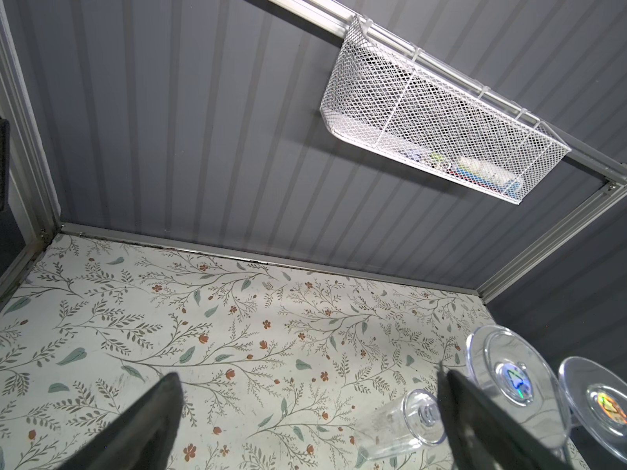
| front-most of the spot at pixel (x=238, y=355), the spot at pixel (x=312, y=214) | the spot at pixel (x=238, y=355) |
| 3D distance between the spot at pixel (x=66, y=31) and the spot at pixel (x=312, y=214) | 46.3 centimeters |
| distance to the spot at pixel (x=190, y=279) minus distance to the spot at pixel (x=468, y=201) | -12.0 centimeters |
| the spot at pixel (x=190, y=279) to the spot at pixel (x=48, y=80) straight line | 35.4 centimeters |
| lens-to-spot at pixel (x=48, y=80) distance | 37.3 centimeters |
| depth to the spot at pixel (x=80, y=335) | 39.4 centimeters |
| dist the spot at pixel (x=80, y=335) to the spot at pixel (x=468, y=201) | 80.2 centimeters |
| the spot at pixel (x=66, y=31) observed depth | 34.1 centimeters |
